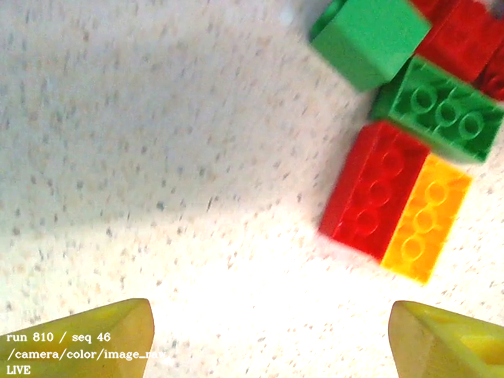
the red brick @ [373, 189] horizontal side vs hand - right
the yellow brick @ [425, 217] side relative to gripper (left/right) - right
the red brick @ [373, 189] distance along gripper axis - 8.1 cm
